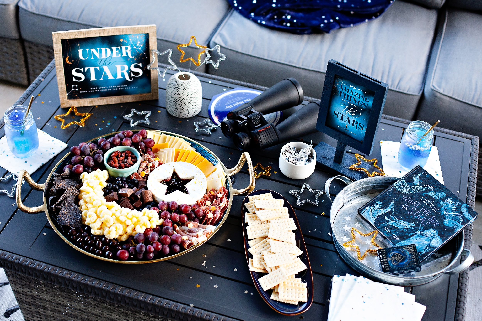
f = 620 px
In the comparison of the charcuterie platter located at x=138, y=195 and the blue planisphere disc located at x=234, y=102, the larger is the charcuterie platter.
Of the galvanized metal tray located at x=371, y=261 and the blue planisphere disc located at x=234, y=102, the camera is farther from the blue planisphere disc.
Width-wise, the navy oval serving plate located at x=303, y=258 comes in at 0.12 m.
The navy oval serving plate located at x=303, y=258 and the gold-handled oval tray located at x=116, y=244 are 0.39 m apart.
Depth-wise, of the black binoculars located at x=267, y=132 and the gold-handled oval tray located at x=116, y=244, the nearer is the gold-handled oval tray.
The span of the gold-handled oval tray located at x=116, y=244 along its longest direction is 0.50 m.
